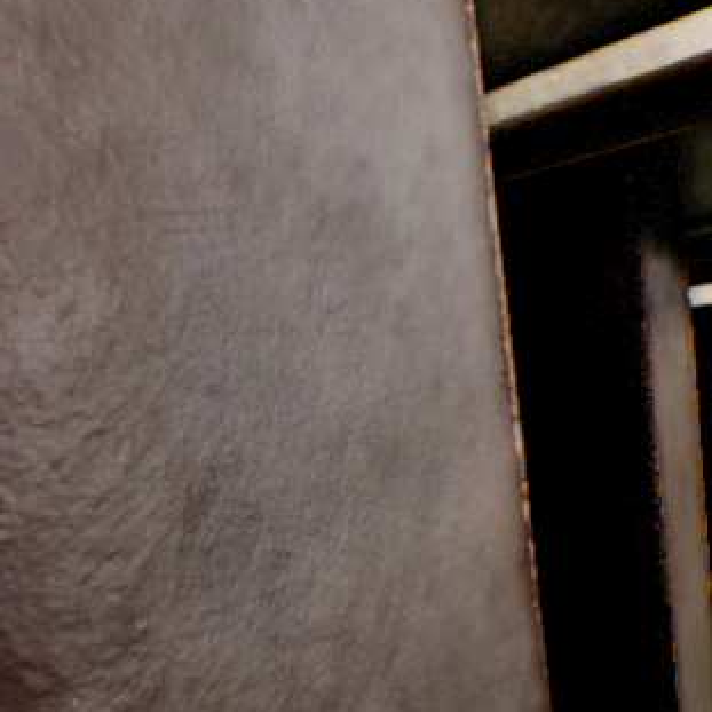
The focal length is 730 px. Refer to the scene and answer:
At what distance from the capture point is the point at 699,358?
11.4 ft

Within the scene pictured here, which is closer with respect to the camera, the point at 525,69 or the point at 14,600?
the point at 14,600

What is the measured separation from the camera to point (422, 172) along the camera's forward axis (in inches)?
53.6

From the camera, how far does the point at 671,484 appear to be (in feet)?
7.99

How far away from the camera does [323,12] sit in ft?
3.86

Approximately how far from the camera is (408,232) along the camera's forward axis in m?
1.31

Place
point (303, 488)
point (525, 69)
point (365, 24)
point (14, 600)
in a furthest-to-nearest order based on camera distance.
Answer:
point (525, 69) → point (365, 24) → point (303, 488) → point (14, 600)

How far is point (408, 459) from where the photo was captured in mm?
1237

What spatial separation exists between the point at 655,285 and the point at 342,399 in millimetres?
1655

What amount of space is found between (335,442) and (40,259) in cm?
50

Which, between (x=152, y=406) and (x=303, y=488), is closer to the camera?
(x=152, y=406)

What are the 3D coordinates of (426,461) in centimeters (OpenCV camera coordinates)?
(12, 19, 128)

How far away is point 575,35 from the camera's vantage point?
1.73m

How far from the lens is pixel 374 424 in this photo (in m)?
1.17

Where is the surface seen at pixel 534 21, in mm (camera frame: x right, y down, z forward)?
(388, -722, 1779)

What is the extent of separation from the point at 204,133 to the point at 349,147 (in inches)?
11.9

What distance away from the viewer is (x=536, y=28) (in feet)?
5.83

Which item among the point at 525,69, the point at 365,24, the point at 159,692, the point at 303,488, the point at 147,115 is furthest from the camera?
the point at 525,69

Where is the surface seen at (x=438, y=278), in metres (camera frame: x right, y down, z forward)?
(0.14, -0.13, 1.37)

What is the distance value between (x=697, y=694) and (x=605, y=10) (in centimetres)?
219

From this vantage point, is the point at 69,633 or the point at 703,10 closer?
the point at 69,633

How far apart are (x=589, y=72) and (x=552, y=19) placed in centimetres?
25

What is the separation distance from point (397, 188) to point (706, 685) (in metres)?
2.34
